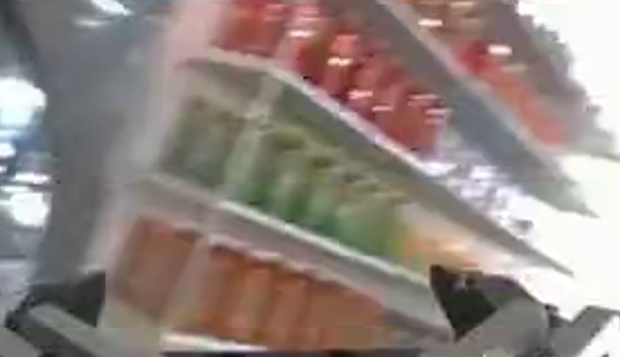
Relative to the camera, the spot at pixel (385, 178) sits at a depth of 2.41 m.
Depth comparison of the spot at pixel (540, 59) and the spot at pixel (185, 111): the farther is the spot at pixel (540, 59).
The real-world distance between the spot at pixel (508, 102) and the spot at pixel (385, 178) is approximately 0.66 m.
